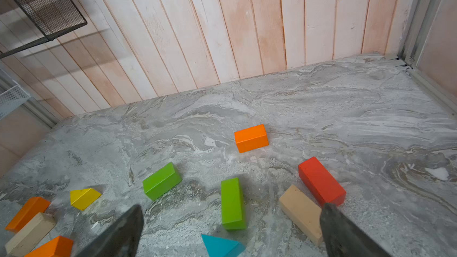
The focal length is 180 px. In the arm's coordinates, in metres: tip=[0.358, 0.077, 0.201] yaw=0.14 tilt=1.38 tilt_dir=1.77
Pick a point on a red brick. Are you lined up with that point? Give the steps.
Red brick: at (328, 191)
Spot straight below the gripper: below the image
Gap right in the image: about 0.080 m
Gap up in the image: about 0.083 m
Image right, in the arm's axes = (cos(yaw), sin(yaw)) = (cos(0.14), sin(0.14)) = (0.990, 0.140)
Image up, in the arm's axes = (-sin(yaw), cos(yaw)) = (-0.140, 0.990)
Move = gap right * image right + gap up * image up = 0.080 * (0.990, 0.140) + 0.083 * (-0.140, 0.990) = (0.068, 0.093) m
New position = tip + move = (0.358, 0.077) + (0.068, 0.093) = (0.426, 0.170) m
Distance to move = sqrt(0.068^2 + 0.093^2) = 0.115 m
Lined up (within 0.02 m)? 0.115 >= 0.02, so no
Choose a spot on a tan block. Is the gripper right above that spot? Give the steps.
Tan block: at (300, 208)
Spot straight below the gripper: below the image
Gap right in the image: about 0.041 m
Gap up in the image: about 0.067 m
Image right, in the arm's axes = (cos(yaw), sin(yaw)) = (cos(0.14), sin(0.14)) = (0.990, 0.140)
Image up, in the arm's axes = (-sin(yaw), cos(yaw)) = (-0.140, 0.990)
Move = gap right * image right + gap up * image up = 0.041 * (0.990, 0.140) + 0.067 * (-0.140, 0.990) = (0.031, 0.072) m
New position = tip + move = (0.358, 0.077) + (0.031, 0.072) = (0.389, 0.149) m
Distance to move = sqrt(0.031^2 + 0.072^2) = 0.078 m
Lined up (within 0.02 m)? 0.078 >= 0.02, so no
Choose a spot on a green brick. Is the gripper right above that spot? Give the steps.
Green brick: at (165, 179)
Spot straight below the gripper: below the image
Gap right in the image: about -0.180 m
Gap up in the image: about 0.144 m
Image right, in the arm's axes = (cos(yaw), sin(yaw)) = (cos(0.14), sin(0.14)) = (0.990, 0.140)
Image up, in the arm's axes = (-sin(yaw), cos(yaw)) = (-0.140, 0.990)
Move = gap right * image right + gap up * image up = -0.180 * (0.990, 0.140) + 0.144 * (-0.140, 0.990) = (-0.198, 0.117) m
New position = tip + move = (0.358, 0.077) + (-0.198, 0.117) = (0.160, 0.194) m
Distance to move = sqrt((-0.198)^2 + 0.117^2) = 0.230 m
Lined up (within 0.02 m)? 0.230 >= 0.02, so no
